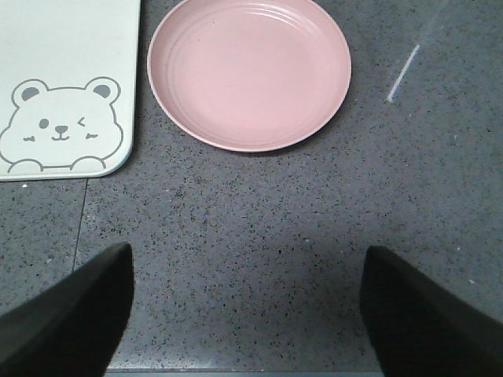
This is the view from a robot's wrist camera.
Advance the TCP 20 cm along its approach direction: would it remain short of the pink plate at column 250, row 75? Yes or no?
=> Yes
